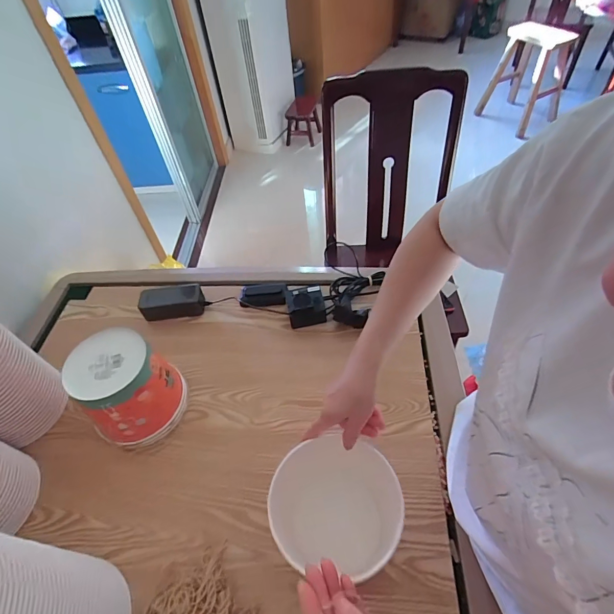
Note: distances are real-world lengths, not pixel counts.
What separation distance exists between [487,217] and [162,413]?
582mm

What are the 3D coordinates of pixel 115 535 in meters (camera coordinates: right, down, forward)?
(-0.292, 0.347, 0.581)

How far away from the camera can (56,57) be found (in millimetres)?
1149

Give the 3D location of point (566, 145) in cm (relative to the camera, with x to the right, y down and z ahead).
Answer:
(19.3, -12.0, 28.5)

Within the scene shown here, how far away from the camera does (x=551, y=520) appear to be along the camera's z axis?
28.2cm

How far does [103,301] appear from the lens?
2.913ft

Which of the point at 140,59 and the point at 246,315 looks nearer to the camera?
the point at 246,315

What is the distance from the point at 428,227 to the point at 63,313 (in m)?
0.809

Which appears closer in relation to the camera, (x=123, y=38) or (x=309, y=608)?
(x=309, y=608)

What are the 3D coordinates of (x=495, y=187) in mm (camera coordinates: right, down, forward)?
(181, -115, 367)

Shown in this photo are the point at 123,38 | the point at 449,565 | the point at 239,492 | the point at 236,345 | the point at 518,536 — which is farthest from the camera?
the point at 123,38

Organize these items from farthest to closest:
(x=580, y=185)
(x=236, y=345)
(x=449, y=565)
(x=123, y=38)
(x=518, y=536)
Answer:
(x=123, y=38)
(x=236, y=345)
(x=449, y=565)
(x=518, y=536)
(x=580, y=185)

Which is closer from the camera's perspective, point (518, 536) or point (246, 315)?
point (518, 536)

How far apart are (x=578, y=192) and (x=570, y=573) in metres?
0.269

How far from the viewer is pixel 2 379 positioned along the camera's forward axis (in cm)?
60.3

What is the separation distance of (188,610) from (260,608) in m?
0.095

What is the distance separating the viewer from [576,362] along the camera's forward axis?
274 mm

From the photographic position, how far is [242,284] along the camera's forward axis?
2.924 ft

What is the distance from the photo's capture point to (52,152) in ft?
4.283

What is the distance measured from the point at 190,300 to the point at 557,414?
0.699 metres

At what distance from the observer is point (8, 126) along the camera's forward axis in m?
1.210

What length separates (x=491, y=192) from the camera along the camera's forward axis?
37.3 centimetres

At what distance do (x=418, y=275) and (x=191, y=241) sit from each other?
1.969 meters
